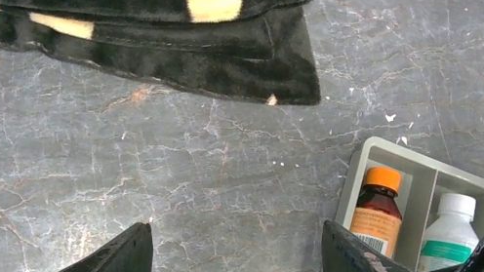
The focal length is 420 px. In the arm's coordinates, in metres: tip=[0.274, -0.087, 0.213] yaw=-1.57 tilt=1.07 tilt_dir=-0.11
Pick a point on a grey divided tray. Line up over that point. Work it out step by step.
Grey divided tray: pixel (430, 178)
Going straight down, the gripper lands at: (186, 244)
Offset right in the picture ≈ 0.210 m
Offset up in the picture ≈ 0.057 m
Picture right, in the arm's axes = (cos(yaw), sin(yaw)) = (cos(-1.57), sin(-1.57)) = (0.001, -1.000)
Picture up, in the arm's axes = (-sin(yaw), cos(yaw)) = (1.000, 0.001)
Move = offset right × picture right + offset up × picture up = 0.210 × (0.001, -1.000) + 0.057 × (1.000, 0.001) = (0.057, -0.210) m
New position = tip + move = (0.274, -0.087) + (0.057, -0.210) = (0.331, -0.297) m
Length of the move = √(0.057² + (-0.210)²) = 0.218 m
Lined up before moving (within 0.02 m)? 0.218 ≥ 0.02, so no
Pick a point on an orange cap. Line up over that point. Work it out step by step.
Orange cap: pixel (384, 177)
Going straight down, the gripper lands at: (186, 244)
Offset right in the picture ≈ 0.160 m
Offset up in the picture ≈ 0.054 m
Picture right, in the arm's axes = (cos(yaw), sin(yaw)) = (cos(-1.57), sin(-1.57)) = (0.001, -1.000)
Picture up, in the arm's axes = (-sin(yaw), cos(yaw)) = (1.000, 0.001)
Move = offset right × picture right + offset up × picture up = 0.160 × (0.001, -1.000) + 0.054 × (1.000, 0.001) = (0.054, -0.160) m
New position = tip + move = (0.274, -0.087) + (0.054, -0.160) = (0.328, -0.247) m
Length of the move = √(0.054² + (-0.160)²) = 0.169 m
Lined up before moving (within 0.02 m)? 0.169 ≥ 0.02, so no
